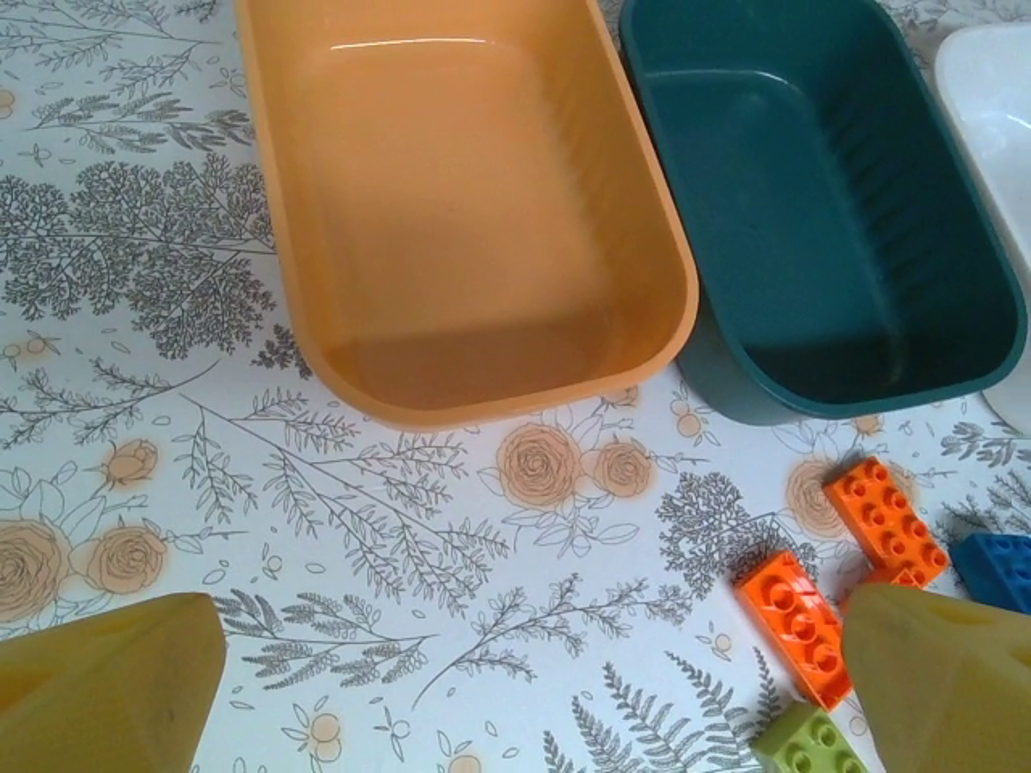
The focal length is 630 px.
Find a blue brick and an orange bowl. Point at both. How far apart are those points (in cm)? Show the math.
Blue brick: at (997, 567), depth ≈ 29.6 cm
Orange bowl: at (469, 211), depth ≈ 32.5 cm
Offset in the image plane ≈ 30.9 cm
Depth offset = 32.5 − 29.6 = 2.9 cm
Distance = √(offset in the image plane² + depth offset²) = √(30.9² + 2.9²) = 31.0 cm
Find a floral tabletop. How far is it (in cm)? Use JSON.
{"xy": [179, 405], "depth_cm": 27.2}
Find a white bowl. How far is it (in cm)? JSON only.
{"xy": [991, 97], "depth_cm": 39.4}
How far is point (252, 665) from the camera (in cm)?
24.7
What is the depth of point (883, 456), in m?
0.331
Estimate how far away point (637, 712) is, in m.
0.269
